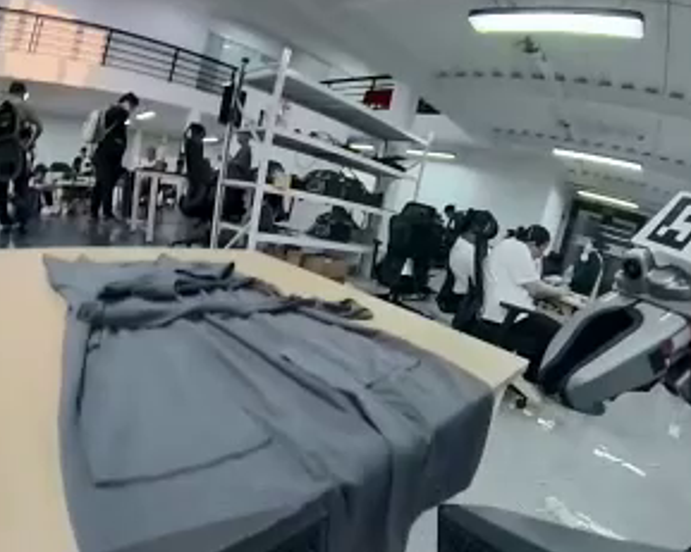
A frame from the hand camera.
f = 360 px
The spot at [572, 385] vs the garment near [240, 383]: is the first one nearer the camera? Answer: yes
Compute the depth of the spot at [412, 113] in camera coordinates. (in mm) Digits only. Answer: 4255
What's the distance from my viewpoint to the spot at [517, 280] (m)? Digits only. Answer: 2.074
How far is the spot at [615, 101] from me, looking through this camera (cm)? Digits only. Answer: 301.3
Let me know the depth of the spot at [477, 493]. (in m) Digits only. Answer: 1.257
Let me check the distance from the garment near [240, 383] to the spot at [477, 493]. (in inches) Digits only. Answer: 53.1
